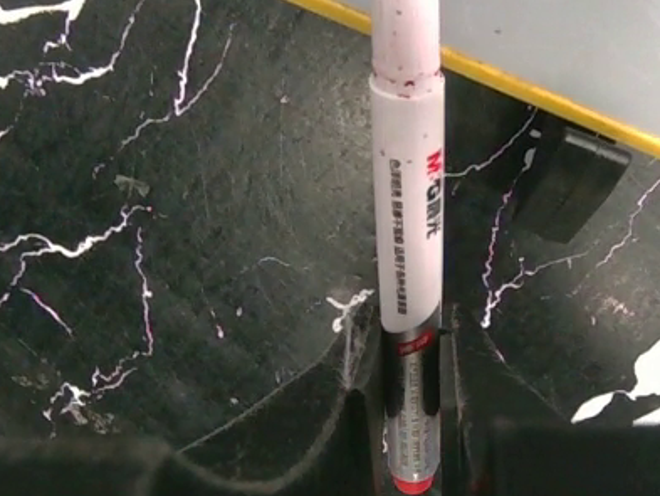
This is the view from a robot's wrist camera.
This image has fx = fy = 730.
Q: The spot at pixel (5, 416) closer than 18 centimeters to the lens? Yes or no?
A: no
Q: The spot at pixel (239, 46) closer than 7 centimeters to the lens? Yes or no?
A: no
Q: The spot at pixel (192, 242) closer than 30 centimeters to the lens? Yes or no?
A: yes
Q: The spot at pixel (506, 69) closer than 9.5 centimeters to the lens? Yes or no?
A: no
Q: The spot at pixel (497, 256) closer than 10 centimeters to the lens? Yes or no?
A: no
Q: The spot at pixel (98, 318) closer than 46 centimeters to the lens? Yes or no?
A: yes
Q: What's the depth to the spot at pixel (232, 86) in cm? Digits only.
A: 17.4
